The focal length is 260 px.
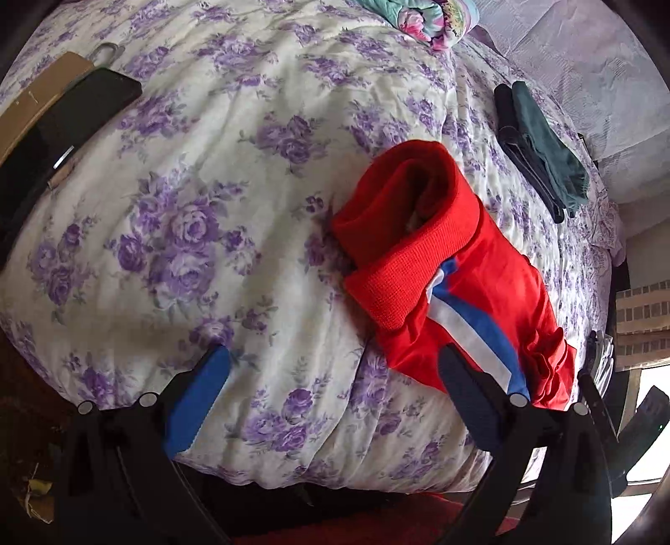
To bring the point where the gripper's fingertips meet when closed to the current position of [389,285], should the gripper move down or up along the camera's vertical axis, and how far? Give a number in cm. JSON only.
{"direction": "up", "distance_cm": 3.0}

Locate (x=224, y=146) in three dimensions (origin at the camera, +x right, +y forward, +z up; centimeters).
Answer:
(-6.3, 12.7, 7.5)

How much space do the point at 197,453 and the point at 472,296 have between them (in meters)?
0.220

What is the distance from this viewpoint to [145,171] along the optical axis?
10.4 centimetres

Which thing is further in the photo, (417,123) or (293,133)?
(417,123)

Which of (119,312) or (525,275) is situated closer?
(119,312)

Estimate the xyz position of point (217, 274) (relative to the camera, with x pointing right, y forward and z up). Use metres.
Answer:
(-0.055, 0.113, 0.000)

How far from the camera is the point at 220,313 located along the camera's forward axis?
11.1 centimetres

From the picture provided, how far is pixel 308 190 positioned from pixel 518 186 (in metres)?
0.356

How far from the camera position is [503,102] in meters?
0.330

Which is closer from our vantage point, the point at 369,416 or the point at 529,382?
the point at 369,416

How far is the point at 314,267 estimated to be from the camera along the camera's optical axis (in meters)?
0.133

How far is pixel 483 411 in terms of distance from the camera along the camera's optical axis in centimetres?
6.7

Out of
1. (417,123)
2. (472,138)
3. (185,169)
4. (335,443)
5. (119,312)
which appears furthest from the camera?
(472,138)

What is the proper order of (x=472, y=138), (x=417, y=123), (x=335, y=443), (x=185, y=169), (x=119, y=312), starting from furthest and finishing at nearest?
1. (x=472, y=138)
2. (x=417, y=123)
3. (x=335, y=443)
4. (x=185, y=169)
5. (x=119, y=312)

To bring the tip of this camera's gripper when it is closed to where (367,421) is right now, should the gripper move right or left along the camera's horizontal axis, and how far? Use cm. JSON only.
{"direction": "right", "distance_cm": 2.3}

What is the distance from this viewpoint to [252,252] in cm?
12.2

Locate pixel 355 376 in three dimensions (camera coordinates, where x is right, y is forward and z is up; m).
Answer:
(0.014, 0.150, -0.063)

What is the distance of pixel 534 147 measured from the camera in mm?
291

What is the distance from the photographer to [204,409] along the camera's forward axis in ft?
0.251

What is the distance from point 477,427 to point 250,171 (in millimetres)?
160

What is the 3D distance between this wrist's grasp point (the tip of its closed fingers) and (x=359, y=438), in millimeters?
75

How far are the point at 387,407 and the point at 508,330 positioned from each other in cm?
15.4

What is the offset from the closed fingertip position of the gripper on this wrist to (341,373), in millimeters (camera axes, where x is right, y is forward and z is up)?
(5, 6, -20)

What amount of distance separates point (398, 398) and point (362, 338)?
5.7 centimetres

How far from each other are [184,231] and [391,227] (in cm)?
10.4

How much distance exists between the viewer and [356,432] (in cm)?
14.3
